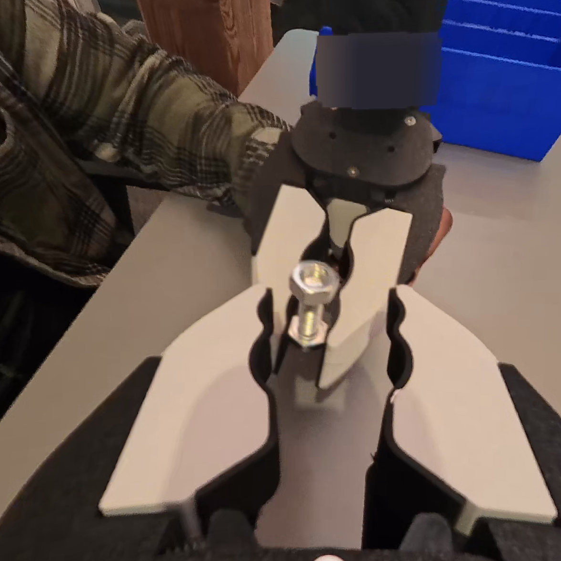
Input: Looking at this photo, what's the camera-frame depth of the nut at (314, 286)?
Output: 14.8 centimetres
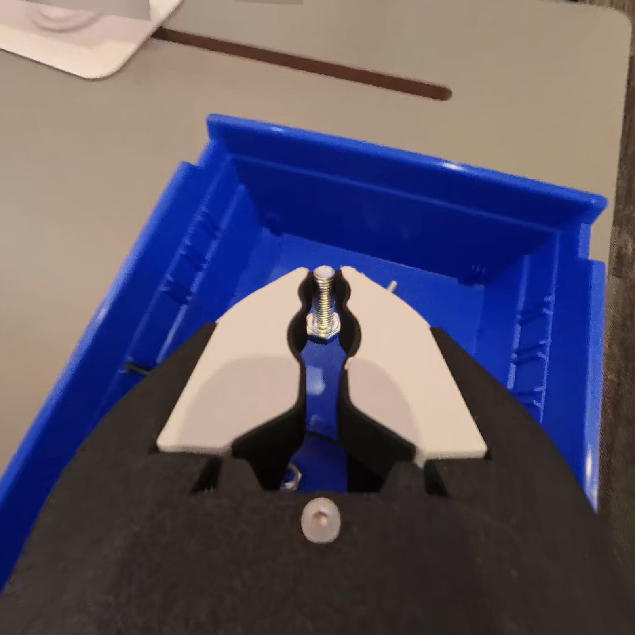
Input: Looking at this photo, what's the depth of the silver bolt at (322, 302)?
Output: 13.9 centimetres
